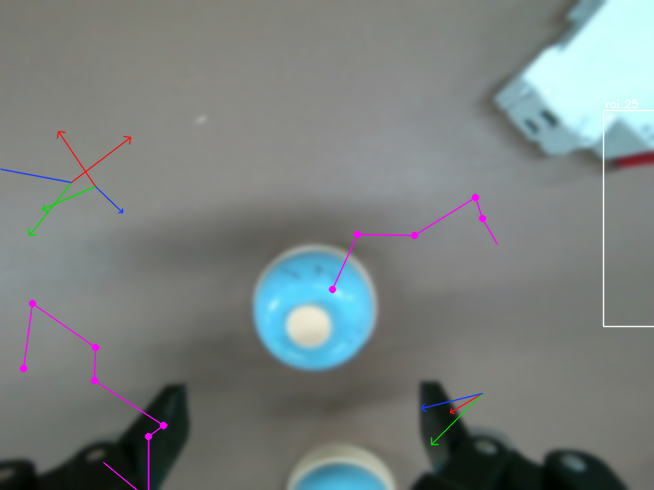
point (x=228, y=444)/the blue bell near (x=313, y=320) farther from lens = point (x=228, y=444)
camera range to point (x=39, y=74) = 8.2in
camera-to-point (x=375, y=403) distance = 8.6in
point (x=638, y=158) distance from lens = 7.3in
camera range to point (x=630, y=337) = 8.2in
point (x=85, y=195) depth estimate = 8.4in
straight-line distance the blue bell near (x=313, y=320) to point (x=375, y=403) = 3.0in
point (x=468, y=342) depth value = 8.4in
